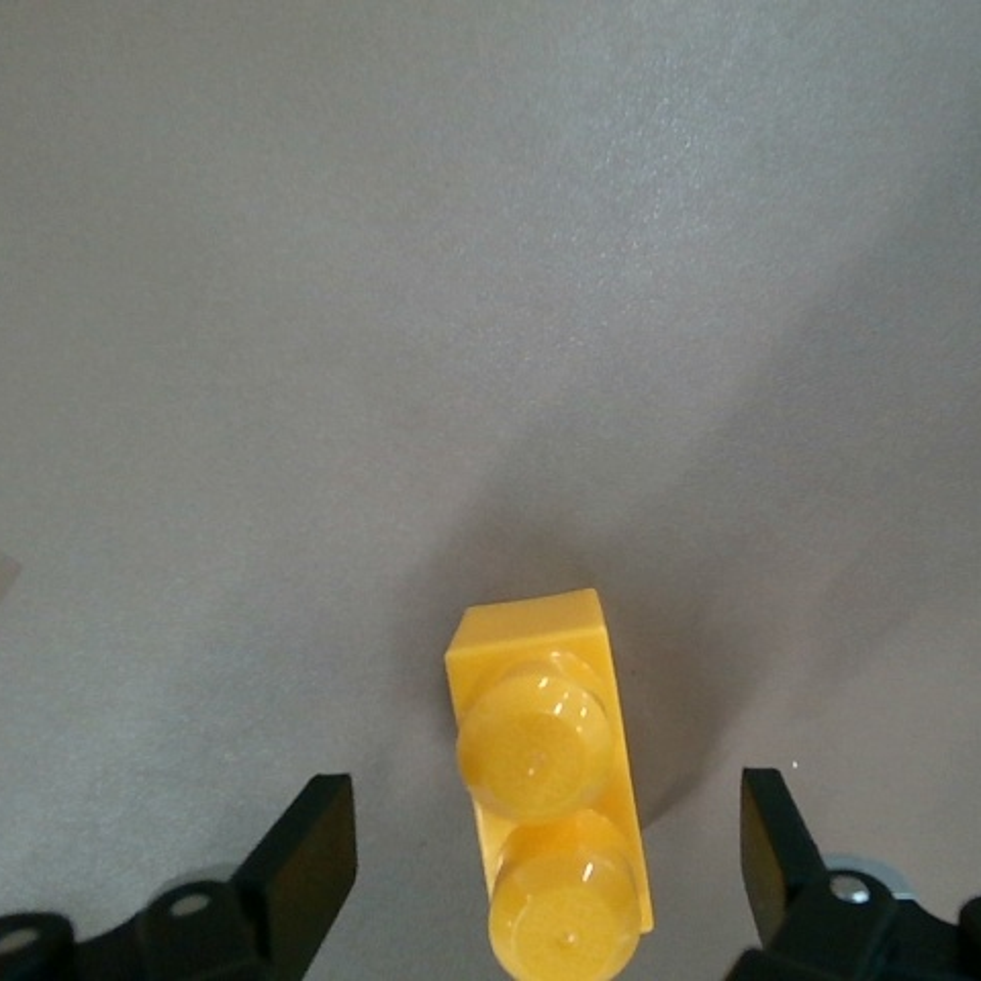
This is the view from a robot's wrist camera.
Q: how much sideways and how much vertical for the gripper to target the yellow block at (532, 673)
A: Move 0.002 meters to the left and 0.033 meters up.
